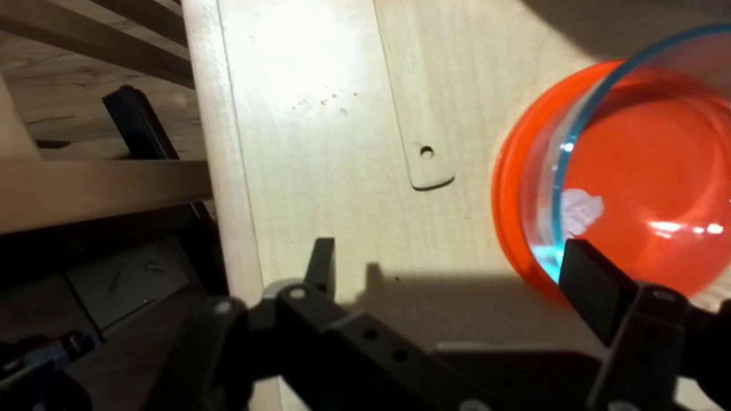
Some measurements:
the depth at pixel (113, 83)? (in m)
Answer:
1.151 m
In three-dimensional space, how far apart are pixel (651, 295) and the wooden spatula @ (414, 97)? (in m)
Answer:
0.185 m
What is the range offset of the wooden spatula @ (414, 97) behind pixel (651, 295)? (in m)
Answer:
0.152 m
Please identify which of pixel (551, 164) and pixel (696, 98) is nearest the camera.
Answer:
Pixel (551, 164)
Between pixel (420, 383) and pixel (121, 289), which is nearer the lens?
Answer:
Pixel (420, 383)
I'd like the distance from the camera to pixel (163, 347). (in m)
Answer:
1.127 m
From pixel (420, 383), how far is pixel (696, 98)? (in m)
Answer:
0.282 m
